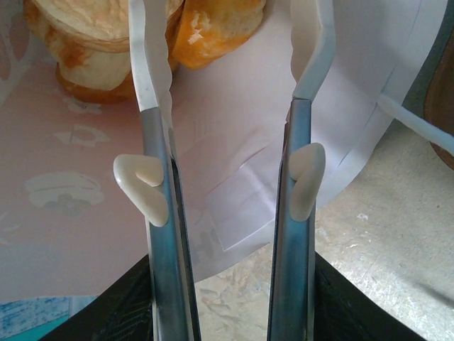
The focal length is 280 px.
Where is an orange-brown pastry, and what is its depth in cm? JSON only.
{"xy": [213, 29], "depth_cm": 17.2}
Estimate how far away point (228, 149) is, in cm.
22.6
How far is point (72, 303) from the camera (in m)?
0.590
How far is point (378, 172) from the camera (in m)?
0.147
